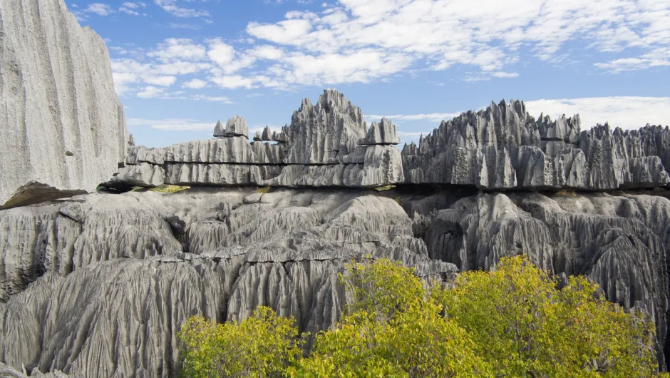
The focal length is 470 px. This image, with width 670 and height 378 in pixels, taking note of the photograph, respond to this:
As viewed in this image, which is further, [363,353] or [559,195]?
[559,195]

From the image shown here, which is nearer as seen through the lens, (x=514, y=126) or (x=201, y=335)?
(x=201, y=335)

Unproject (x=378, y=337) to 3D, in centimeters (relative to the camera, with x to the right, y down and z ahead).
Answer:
(116, 395, 1252)

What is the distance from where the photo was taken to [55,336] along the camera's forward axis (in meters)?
22.0

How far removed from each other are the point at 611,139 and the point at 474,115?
439 inches

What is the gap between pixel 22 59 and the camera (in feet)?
25.1

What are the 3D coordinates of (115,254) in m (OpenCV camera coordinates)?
(-14.50, 4.30, 31.09)

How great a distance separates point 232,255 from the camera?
2641cm

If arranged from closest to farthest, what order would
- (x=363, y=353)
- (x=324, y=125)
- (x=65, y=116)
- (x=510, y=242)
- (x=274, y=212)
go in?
(x=65, y=116) < (x=363, y=353) < (x=510, y=242) < (x=274, y=212) < (x=324, y=125)

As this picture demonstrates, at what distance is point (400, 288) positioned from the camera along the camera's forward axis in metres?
16.3

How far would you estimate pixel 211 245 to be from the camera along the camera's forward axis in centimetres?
3634

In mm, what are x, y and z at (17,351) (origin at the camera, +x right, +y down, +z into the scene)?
(-14878, 7631, 22094)

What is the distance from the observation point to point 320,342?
13.2 m

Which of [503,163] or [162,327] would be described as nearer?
[162,327]

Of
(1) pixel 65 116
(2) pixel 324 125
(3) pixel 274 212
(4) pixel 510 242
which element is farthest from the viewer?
(2) pixel 324 125

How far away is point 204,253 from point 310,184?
57.8 feet

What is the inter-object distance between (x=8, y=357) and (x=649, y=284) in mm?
34489

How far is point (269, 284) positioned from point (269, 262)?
5.18ft

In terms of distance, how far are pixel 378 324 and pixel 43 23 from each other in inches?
426

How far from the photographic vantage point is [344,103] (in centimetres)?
4744

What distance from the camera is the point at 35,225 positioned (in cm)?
3066

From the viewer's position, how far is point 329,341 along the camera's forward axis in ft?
41.9

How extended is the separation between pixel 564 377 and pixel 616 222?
2105 centimetres
